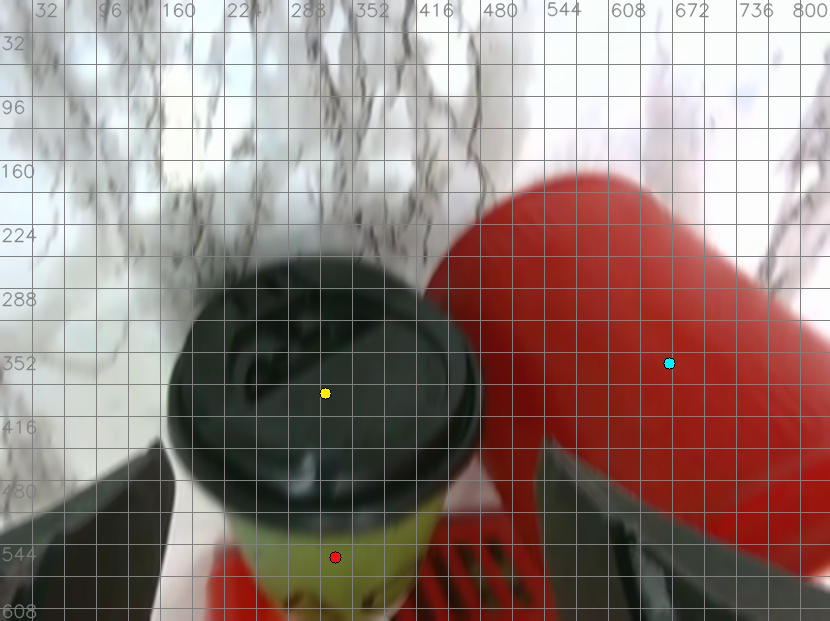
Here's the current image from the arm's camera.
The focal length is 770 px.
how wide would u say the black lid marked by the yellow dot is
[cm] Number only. 8.5
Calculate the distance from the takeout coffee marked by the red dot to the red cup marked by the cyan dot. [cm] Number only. 10.4
